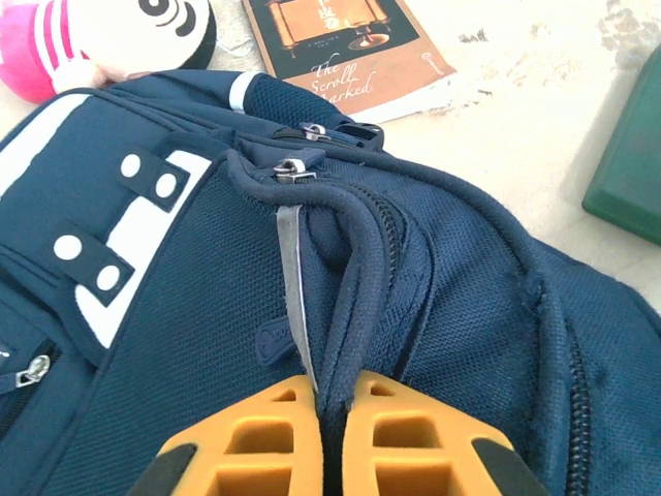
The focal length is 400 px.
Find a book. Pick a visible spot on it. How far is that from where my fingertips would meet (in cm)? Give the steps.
Where the fingertips would meet: pixel (329, 392), depth ≈ 9.4 cm
Book: pixel (362, 54), depth ≈ 36.2 cm
Forward = object depth - fingertip depth = 36.2 - 9.4 = 26.8 cm
Right of the fingertips ≈ 3.1 cm
Down from the fingertips ≈ -20.7 cm
Total distance = √(forward² + right² + down²) = √(26.8² + 3.1² + (-20.7)²) = 34.0 cm
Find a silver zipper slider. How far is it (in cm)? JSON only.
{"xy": [37, 369], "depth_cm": 19.3}
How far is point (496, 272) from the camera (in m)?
0.11
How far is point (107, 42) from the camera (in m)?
0.31
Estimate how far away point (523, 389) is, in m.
0.09
